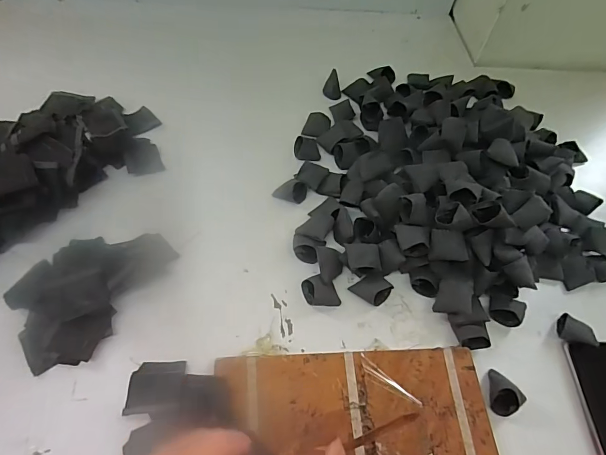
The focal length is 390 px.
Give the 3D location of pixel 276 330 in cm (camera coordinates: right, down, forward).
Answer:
(-2.9, 11.5, 42.8)

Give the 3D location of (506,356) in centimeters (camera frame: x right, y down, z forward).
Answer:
(23.0, 14.6, 43.7)

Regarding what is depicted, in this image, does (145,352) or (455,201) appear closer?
(145,352)

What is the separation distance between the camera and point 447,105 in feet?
1.87

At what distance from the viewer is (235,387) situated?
0.38 meters

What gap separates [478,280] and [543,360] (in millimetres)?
113

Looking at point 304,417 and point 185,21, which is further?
point 185,21

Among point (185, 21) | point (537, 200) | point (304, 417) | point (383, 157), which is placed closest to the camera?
point (304, 417)

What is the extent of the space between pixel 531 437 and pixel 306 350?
24.6 cm

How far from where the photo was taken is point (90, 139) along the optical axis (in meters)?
0.52

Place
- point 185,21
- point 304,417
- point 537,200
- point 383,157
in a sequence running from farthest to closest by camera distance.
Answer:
point 185,21 → point 383,157 → point 537,200 → point 304,417

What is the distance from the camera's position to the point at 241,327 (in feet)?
1.40

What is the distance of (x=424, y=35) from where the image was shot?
74.4cm

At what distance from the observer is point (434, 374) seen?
1.330ft

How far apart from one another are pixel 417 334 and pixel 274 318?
0.539ft

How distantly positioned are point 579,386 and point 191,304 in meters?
0.43

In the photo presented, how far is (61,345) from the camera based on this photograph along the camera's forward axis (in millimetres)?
387

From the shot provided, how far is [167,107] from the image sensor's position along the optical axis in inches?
23.94

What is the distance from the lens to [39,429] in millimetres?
363

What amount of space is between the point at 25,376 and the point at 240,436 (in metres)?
0.29

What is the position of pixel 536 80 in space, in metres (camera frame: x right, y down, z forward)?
(0.443, -0.280, 0.731)

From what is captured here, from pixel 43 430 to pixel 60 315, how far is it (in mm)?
106
